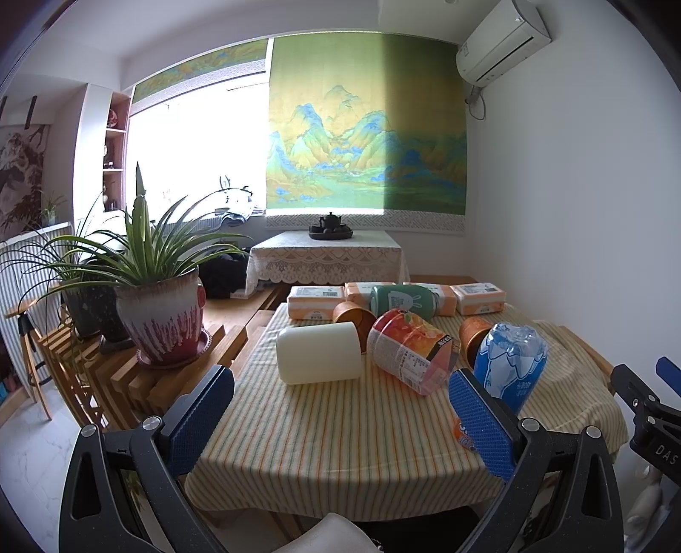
Camera-to-brown paper cup at (353,313) range?
A: 25 centimetres
B: 61 centimetres
C: 39 centimetres
D: 16 centimetres
Answer: C
Which object lies further away from the lens, the orange printed cup at (411,357) or the spot at pixel (505,423)?
A: the spot at pixel (505,423)
B: the orange printed cup at (411,357)
Answer: B
I want to know how far the spot at pixel (286,341) is from the camera.
A: 30 centimetres
B: 55 centimetres
Answer: A
camera to the green bottle at (400,299) distance pls
A: 248 centimetres
B: 79 centimetres
C: 44 centimetres
D: 140 centimetres
Answer: C
Checking: how far is the potted plant at (164,323) from my camera right now?
A: 17 centimetres
B: 31 centimetres
Answer: B
